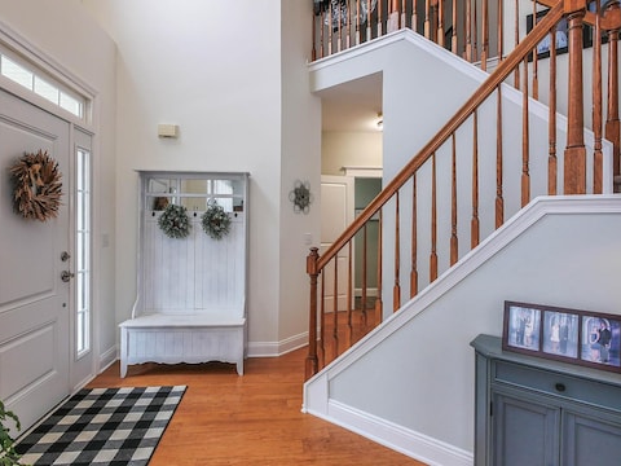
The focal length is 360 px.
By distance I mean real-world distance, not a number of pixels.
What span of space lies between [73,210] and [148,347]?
4.10 feet

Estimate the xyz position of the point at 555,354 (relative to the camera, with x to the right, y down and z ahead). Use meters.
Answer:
(1.01, 0.50, 1.50)

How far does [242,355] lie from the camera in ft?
10.3

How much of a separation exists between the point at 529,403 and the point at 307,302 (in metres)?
2.57

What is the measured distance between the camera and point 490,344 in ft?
5.43

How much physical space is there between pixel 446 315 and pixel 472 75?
190cm

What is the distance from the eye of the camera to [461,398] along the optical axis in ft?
6.13

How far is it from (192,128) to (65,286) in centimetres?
174

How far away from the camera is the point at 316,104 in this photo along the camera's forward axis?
3.92m

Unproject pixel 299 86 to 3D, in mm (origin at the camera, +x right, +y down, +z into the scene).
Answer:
(-111, -1500, 3722)

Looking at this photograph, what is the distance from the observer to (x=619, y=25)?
1529 mm

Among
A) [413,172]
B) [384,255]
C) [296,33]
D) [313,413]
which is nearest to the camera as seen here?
[413,172]

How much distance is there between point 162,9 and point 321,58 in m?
1.58

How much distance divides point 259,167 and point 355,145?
223 centimetres

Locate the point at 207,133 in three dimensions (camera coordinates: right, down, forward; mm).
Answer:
(-986, -951, 3498)

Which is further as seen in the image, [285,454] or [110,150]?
[110,150]

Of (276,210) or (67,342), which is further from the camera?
(276,210)

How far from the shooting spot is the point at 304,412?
2479 mm

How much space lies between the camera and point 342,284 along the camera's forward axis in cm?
518

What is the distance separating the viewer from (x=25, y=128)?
2.24 meters

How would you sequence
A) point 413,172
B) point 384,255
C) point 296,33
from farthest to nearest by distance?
point 296,33
point 384,255
point 413,172

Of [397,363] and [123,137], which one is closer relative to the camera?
[397,363]

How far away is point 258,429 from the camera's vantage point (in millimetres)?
2299
